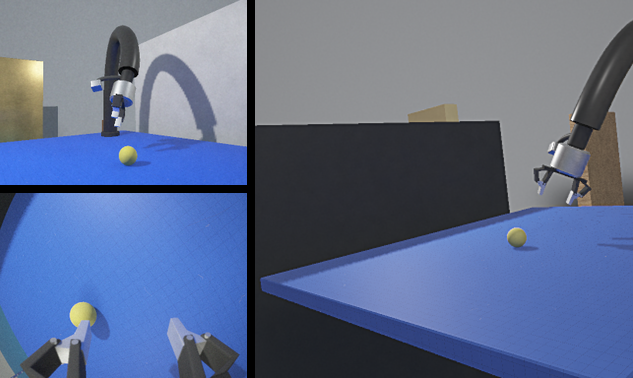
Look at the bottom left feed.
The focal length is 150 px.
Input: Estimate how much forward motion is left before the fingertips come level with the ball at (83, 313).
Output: 83 mm
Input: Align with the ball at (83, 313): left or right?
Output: Left
